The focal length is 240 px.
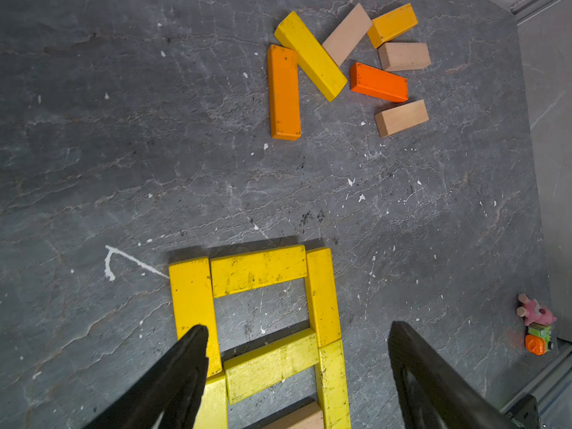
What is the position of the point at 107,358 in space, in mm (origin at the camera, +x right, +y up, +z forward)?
(-133, -100, 191)

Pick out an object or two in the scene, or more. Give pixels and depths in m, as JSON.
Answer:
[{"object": "small pink toy", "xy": [535, 316], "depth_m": 0.413}]

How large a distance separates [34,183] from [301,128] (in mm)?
223

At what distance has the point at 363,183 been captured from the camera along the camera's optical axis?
0.296 m

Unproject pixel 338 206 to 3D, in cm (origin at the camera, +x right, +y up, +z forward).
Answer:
(6.2, 1.0, 27.9)

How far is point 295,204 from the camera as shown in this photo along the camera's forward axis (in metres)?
0.257

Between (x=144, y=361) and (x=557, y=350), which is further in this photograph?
(x=557, y=350)

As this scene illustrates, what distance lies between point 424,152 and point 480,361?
329 millimetres

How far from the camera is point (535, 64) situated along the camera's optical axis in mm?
508

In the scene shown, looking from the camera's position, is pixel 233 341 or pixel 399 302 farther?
pixel 399 302

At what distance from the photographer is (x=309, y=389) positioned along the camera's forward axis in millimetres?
256

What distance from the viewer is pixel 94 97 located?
193 mm

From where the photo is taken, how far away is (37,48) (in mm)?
181

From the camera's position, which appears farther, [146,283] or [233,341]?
[233,341]

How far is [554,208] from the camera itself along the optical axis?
0.515 metres

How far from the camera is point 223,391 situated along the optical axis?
0.683ft

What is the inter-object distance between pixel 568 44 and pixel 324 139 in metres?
0.643

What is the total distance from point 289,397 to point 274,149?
9.27 inches
